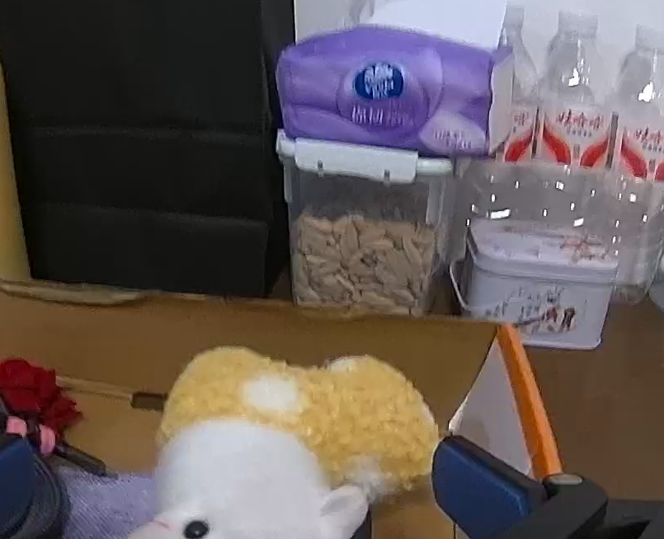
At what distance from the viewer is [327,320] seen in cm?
29.1

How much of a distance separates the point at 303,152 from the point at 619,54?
11.15 inches

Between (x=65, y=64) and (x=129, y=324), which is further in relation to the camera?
(x=65, y=64)

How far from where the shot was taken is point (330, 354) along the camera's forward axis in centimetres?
30.0

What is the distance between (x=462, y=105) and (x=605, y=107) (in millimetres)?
169

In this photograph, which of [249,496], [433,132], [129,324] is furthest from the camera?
[433,132]

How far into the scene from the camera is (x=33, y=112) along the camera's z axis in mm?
421

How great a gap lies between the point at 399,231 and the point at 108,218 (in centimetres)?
21.7

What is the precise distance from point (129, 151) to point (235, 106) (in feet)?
0.291

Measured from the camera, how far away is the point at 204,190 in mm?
420

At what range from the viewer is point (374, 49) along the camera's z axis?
35.2cm

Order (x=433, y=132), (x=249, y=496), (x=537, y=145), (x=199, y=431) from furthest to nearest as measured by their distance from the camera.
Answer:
(x=537, y=145) → (x=433, y=132) → (x=199, y=431) → (x=249, y=496)

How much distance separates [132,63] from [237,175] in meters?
0.109

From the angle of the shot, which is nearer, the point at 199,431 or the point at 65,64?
the point at 199,431

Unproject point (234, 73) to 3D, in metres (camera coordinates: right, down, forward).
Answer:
(-0.061, -0.128, 0.383)

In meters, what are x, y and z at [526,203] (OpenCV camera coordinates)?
(0.152, -0.051, 0.458)

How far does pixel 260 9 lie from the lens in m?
0.361

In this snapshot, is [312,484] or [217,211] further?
[217,211]

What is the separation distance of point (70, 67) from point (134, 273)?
165 millimetres

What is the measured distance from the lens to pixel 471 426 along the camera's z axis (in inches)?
11.19

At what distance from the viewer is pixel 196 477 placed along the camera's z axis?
16.1 cm

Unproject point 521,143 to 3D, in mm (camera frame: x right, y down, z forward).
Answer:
(144, -94, 439)

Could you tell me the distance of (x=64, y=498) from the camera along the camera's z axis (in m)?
0.225
